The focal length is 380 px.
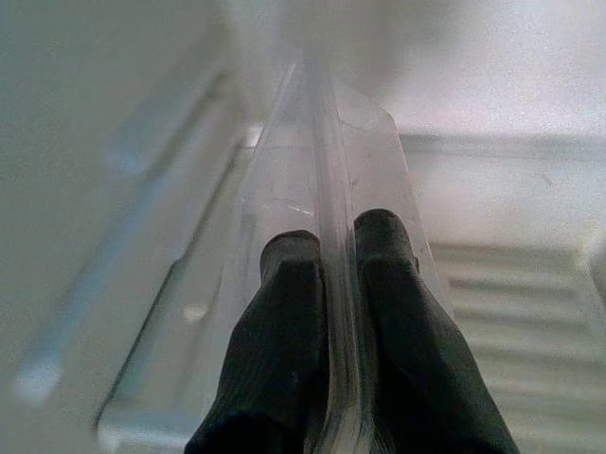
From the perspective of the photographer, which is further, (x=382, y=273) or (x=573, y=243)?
(x=573, y=243)

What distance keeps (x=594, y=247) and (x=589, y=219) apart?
0.114ft

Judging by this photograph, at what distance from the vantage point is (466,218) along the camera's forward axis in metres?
0.328

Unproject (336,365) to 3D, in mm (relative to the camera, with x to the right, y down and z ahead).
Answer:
(6, 27, 68)

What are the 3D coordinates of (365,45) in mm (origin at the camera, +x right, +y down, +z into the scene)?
(41, -113, 245)

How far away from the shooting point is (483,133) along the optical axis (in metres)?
0.273

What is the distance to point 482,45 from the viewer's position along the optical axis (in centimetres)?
23.2

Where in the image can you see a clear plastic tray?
(328,133)

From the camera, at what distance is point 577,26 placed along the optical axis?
21.7 cm

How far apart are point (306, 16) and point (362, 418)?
0.240 metres

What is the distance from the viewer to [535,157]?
280 millimetres

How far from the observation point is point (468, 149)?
0.283m

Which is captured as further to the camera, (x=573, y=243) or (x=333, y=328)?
(x=573, y=243)

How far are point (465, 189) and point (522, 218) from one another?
6.1cm

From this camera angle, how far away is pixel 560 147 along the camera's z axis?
27.2 cm

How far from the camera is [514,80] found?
0.800ft

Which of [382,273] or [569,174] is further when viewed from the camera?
[569,174]
